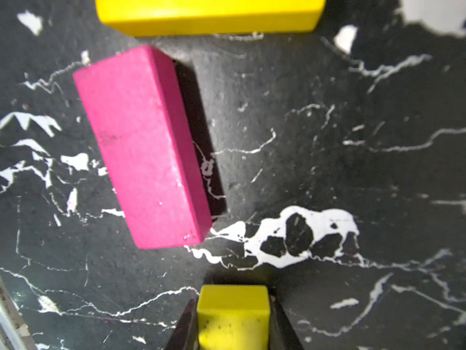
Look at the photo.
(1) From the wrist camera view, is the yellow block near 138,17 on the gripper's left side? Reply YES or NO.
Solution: YES
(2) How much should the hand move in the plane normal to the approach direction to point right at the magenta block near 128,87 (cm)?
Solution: Shift 3.3 cm left and 8.5 cm up.
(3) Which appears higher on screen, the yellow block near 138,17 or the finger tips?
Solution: The yellow block near 138,17 is higher in the image.
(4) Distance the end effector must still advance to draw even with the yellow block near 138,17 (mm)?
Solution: 8 mm ahead.
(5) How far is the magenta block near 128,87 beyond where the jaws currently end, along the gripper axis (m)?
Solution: 0.005 m or so.
